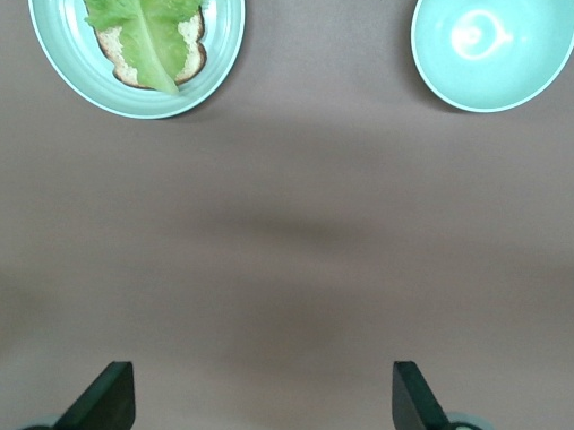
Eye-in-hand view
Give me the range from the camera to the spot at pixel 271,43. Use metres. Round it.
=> 0.42 m
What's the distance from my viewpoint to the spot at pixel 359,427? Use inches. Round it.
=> 22 in
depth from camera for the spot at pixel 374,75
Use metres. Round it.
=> 0.42 m
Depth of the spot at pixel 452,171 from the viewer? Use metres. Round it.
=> 0.45 m
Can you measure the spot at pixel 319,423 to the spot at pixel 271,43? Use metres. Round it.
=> 0.46 m
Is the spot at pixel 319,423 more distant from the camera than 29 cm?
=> yep
